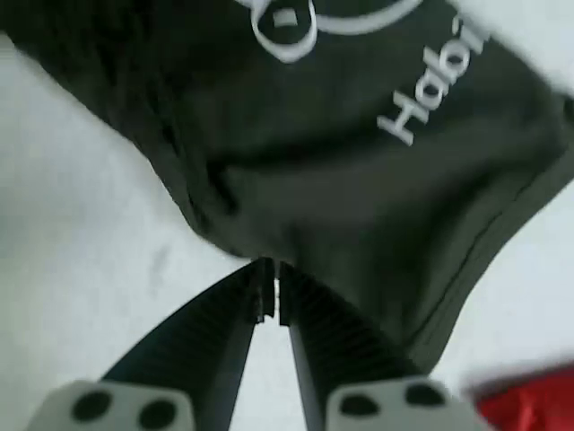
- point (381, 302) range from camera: 20.0 cm
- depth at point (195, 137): 18.7 cm
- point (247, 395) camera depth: 23.2 cm
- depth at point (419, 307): 19.1 cm
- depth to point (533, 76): 19.6 cm
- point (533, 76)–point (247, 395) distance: 22.4 cm
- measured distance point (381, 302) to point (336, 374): 12.1 cm
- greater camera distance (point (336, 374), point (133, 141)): Point (133, 141)
